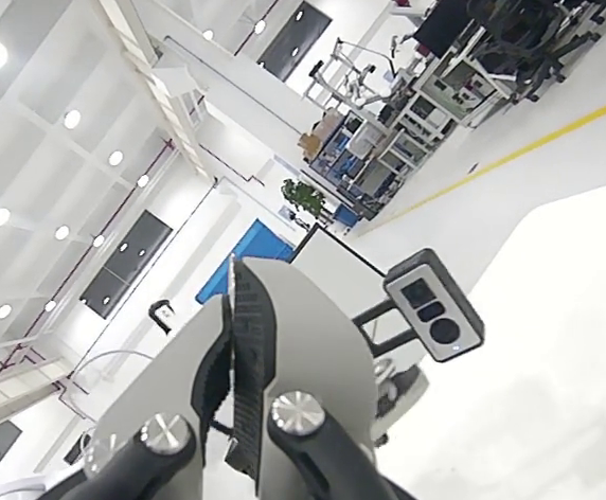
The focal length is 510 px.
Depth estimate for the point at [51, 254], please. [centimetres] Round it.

That's 578 centimetres.

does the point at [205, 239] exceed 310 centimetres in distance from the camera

Yes.

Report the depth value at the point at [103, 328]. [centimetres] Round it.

The camera is 607 centimetres from the point at [103, 328].

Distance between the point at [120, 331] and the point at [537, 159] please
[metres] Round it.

4.81 metres

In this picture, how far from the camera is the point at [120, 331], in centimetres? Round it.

Around 608 centimetres.

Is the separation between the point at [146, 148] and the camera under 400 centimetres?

No.

